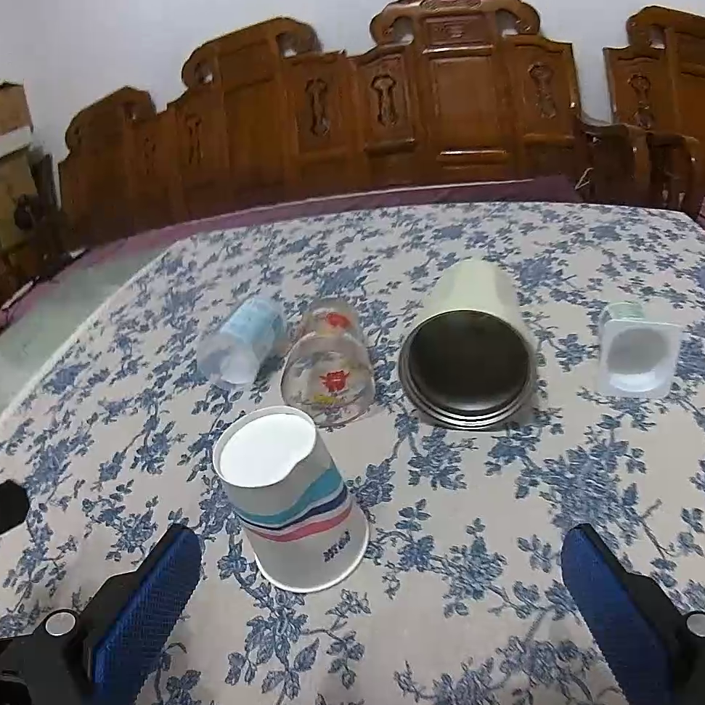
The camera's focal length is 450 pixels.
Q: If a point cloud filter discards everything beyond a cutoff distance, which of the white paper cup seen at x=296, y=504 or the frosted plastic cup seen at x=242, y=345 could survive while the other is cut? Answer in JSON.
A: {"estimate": "the white paper cup"}
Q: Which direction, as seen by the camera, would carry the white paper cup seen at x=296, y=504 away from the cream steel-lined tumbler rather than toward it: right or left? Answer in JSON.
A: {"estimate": "left"}
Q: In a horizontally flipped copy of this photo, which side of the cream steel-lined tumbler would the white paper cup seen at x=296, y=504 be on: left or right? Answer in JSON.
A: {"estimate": "right"}
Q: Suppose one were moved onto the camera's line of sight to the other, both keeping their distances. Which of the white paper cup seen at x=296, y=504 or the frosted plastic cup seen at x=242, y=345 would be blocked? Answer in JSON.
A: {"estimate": "the frosted plastic cup"}
